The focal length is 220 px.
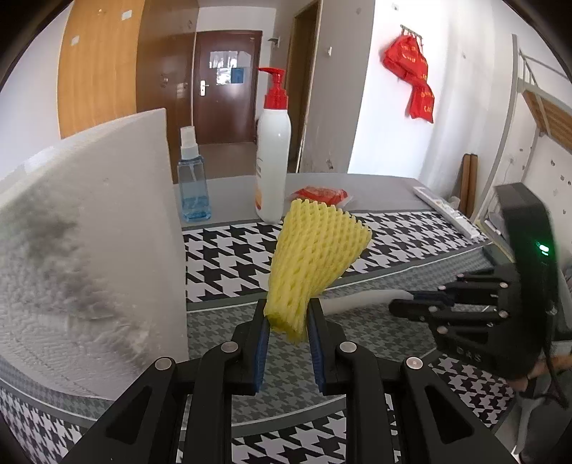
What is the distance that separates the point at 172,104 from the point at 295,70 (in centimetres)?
139.5

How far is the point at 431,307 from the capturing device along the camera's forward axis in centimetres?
14.7

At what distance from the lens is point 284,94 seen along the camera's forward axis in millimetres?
208

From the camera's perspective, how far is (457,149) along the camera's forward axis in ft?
4.536

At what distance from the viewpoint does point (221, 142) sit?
321.7 cm

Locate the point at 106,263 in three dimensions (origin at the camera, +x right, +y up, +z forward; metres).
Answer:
(-0.057, -0.005, 0.052)

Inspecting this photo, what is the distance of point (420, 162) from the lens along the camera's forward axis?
1.391 meters

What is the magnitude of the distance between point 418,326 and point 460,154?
215.1cm

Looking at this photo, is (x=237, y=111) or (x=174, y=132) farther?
(x=237, y=111)

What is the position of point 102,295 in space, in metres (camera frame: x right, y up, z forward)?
(-0.055, -0.014, 0.047)

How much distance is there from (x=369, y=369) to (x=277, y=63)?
3.260 metres

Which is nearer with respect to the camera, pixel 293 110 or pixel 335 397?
pixel 335 397

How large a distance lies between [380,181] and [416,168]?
4.314ft

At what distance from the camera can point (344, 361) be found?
7.1cm

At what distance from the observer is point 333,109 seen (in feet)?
4.279

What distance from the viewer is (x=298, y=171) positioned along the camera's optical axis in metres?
2.102

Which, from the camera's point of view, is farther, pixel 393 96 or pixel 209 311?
pixel 393 96

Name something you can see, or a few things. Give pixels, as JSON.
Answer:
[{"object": "yellow foam net sleeve", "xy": [315, 264]}]
